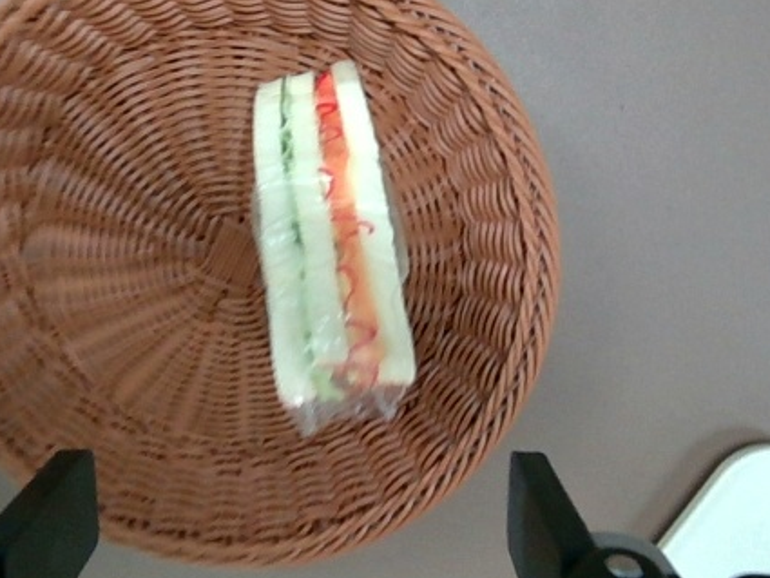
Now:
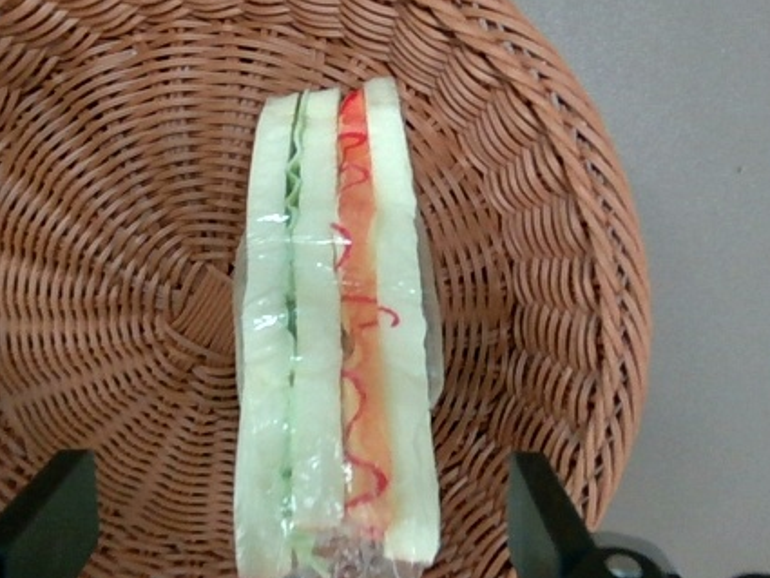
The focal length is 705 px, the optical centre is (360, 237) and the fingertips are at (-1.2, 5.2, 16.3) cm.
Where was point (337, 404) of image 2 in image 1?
[336, 287]
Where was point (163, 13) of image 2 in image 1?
[171, 26]
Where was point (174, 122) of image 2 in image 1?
[187, 109]
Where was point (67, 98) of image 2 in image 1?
[101, 99]
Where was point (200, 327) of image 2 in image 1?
[221, 267]
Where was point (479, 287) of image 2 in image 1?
[433, 215]
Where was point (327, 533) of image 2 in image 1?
[339, 367]
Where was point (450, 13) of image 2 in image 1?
[389, 9]
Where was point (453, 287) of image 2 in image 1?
[414, 216]
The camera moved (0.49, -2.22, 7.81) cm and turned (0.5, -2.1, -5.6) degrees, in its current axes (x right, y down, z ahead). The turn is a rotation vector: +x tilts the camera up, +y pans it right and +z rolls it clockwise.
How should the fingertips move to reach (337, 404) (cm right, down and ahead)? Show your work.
Match in image 1: (336, 287)
Lens distortion: small
Corrected for the turn = (336, 287) rotated by (-0.5, 2.1, 5.6) degrees = (357, 292)
Disparity in y = 292 - 404 = -112 px
Pixels from centre = 292 - 237 = 55 px
Depth = (focal length × move down - pixels from centre × move ahead) / disparity = (705 × (-2.22) - 55 × 7.81) / (-112) = (-1565.1 - 429.55) / (-112) = -1994.65 / (-112) = 17.8 cm
Right of the camera = (x - centre x) × depth / focal length = (337 - 360) × 17.8 / 705 = -0.6 cm
Down from the camera = (y - centre y) × depth / focal length = (404 - 237) × 17.8 / 705 = 4.2 cm
From the fingertips = (right, down, depth) - fingertips = (-0.6, 4.2, 17.8) - (-1.2, 5.2, 16.3) = (0.6, -1.0, 1.5) cm
Would the fingertips close on that exact spot? no
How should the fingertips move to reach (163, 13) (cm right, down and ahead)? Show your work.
Match in image 1: (171, 26)
Lens distortion: small
Corrected for the turn = (171, 26) rotated by (-0.5, 2.1, 5.6) degrees = (220, 18)
Disparity in x = 220 - 163 = 57 px
Pixels from centre = 220 - 360 = -140 px
Depth = (focal length × move right - pixels from centre × move ahead) / disparity = (705 × 0.49 - (-140) × 7.81) / 57 = (345.45 - (-1093.4)) / 57 = 1438.85 / 57 = 25.2 cm
Right of the camera = (x - centre x) × depth / focal length = (163 - 360) × 25.2 / 705 = -7.0 cm
Down from the camera = (y - centre y) × depth / focal length = (13 - 237) × 25.2 / 705 = -8.0 cm
From the fingertips = (right, down, depth) - fingertips = (-7.0, -8.0, 25.2) - (-1.2, 5.2, 16.3) = (-5.8, -13.2, 8.9) cm
Would the fingertips close on that exact spot? no
